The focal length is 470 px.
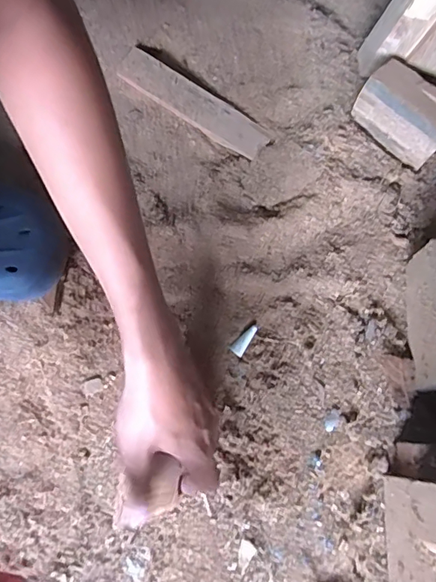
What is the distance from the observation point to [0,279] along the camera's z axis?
1.443ft

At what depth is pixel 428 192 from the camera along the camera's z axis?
0.49 metres

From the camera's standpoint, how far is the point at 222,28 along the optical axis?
56.6cm

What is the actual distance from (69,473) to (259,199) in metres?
0.32

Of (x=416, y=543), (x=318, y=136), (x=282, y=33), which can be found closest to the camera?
(x=416, y=543)

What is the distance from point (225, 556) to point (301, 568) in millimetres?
64

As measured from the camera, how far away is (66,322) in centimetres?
46.9

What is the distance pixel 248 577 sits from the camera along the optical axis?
420 millimetres

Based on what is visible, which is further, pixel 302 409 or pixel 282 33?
pixel 282 33

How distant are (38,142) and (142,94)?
28.5 cm

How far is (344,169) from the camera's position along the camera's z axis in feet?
1.61

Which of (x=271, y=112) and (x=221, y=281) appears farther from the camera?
(x=271, y=112)

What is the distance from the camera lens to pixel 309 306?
0.47 metres

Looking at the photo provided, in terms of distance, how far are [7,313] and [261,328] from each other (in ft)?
0.81

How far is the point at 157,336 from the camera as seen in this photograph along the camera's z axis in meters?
0.32

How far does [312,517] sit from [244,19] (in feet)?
1.81

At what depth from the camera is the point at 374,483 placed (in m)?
0.41

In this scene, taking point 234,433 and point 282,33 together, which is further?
point 282,33

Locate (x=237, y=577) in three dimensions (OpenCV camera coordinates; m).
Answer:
(0.018, 0.235, 0.421)

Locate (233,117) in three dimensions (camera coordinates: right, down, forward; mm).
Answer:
(18, -203, 533)

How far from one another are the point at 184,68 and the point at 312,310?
0.33 metres

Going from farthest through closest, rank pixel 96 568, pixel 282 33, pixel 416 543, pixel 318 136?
pixel 282 33, pixel 318 136, pixel 96 568, pixel 416 543

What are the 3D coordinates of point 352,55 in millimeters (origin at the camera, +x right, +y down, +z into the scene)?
(162, -283, 534)
